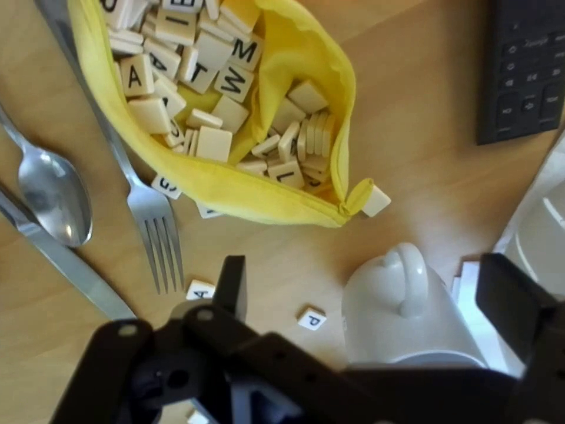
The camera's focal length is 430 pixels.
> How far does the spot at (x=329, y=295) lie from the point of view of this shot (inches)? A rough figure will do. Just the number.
14
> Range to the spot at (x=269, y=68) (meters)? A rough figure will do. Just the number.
0.22
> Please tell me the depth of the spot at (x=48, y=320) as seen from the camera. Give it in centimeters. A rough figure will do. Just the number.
35
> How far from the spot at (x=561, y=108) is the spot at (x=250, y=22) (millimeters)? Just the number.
192
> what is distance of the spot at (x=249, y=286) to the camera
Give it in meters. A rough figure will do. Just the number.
0.34
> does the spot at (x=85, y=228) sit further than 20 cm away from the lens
yes
